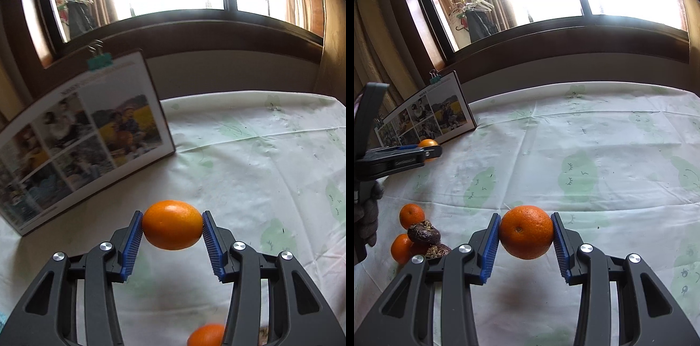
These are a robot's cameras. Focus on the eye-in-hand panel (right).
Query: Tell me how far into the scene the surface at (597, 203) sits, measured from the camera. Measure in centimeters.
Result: 14.7
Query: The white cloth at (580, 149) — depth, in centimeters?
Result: 20.3
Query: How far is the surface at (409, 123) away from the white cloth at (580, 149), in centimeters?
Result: 38.4
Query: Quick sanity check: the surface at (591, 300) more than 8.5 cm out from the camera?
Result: no
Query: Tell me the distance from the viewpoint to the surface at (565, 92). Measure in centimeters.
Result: 31.9
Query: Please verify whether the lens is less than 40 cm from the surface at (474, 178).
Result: yes
